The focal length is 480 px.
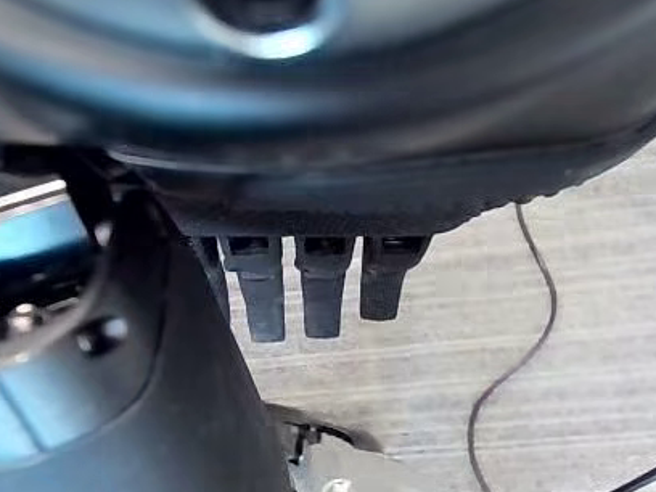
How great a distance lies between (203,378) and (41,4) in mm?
44

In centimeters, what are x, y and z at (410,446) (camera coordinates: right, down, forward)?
(8.9, 21.6, 51.0)

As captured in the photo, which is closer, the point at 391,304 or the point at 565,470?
the point at 391,304

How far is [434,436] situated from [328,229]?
48.9 cm

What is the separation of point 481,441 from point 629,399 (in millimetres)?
160

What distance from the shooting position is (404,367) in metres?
0.532

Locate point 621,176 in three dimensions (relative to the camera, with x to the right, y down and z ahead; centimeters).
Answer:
(33.1, -7.7, 57.7)

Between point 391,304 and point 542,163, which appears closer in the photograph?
point 542,163

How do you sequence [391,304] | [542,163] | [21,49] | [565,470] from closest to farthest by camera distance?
1. [21,49]
2. [542,163]
3. [391,304]
4. [565,470]

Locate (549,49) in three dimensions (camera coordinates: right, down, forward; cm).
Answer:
(2.2, -2.0, 5.2)

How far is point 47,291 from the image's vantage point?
0.055m

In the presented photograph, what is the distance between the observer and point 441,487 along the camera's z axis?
1.634ft

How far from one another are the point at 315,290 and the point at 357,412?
1.325ft

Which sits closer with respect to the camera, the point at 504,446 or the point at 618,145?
the point at 618,145

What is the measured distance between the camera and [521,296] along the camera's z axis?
54.7cm

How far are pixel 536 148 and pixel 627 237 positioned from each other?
0.580 metres

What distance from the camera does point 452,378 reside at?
1.729 feet

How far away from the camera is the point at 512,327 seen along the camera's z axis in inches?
21.22

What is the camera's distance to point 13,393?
0.045 meters

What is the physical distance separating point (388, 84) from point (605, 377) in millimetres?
573

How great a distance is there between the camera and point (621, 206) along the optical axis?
22.35 inches

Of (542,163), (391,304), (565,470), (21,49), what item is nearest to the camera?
(21,49)

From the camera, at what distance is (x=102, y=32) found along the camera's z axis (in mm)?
45
